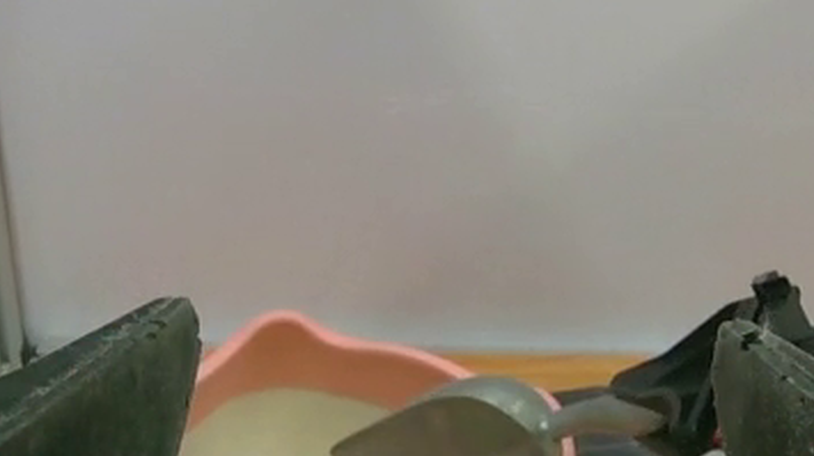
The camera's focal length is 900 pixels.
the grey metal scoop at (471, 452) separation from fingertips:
33.5 cm.
